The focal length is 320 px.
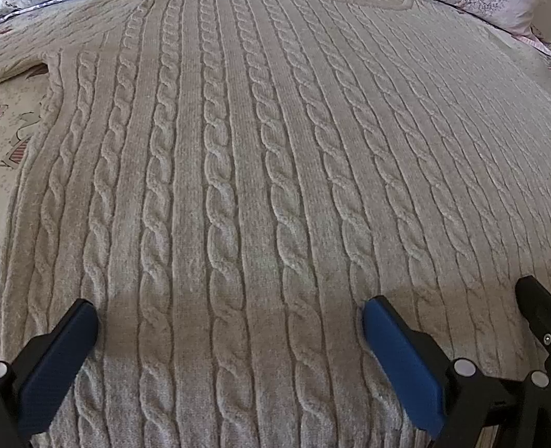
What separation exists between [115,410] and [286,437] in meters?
0.061

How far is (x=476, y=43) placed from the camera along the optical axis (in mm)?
270

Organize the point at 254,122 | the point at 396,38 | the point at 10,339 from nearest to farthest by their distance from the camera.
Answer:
the point at 10,339, the point at 254,122, the point at 396,38

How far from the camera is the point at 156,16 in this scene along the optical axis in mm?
210

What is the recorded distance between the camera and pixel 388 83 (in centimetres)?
18.8

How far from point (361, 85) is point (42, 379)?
0.212 m

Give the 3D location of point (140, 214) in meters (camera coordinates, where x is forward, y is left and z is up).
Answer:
(0.124, 0.056, 0.004)

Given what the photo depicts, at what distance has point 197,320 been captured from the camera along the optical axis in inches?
4.24

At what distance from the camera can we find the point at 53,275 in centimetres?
10.6

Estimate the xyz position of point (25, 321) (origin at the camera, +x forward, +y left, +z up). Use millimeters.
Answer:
(94, 98, -41)

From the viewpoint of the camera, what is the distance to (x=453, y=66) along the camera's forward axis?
0.223 metres

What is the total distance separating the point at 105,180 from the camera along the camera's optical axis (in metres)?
0.130

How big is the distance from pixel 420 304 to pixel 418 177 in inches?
2.59

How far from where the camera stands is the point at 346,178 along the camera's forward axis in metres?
0.143

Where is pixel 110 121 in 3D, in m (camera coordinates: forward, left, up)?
(0.146, 0.087, 0.055)

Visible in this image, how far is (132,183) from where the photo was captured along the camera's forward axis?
0.131 meters

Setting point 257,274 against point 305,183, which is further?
point 305,183

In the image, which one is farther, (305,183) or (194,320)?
(305,183)

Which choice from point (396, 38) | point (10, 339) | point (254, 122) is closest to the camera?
point (10, 339)

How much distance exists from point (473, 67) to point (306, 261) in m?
0.265

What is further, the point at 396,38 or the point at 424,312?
the point at 396,38

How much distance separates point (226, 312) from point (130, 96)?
0.132m

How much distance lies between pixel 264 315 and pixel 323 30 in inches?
8.54
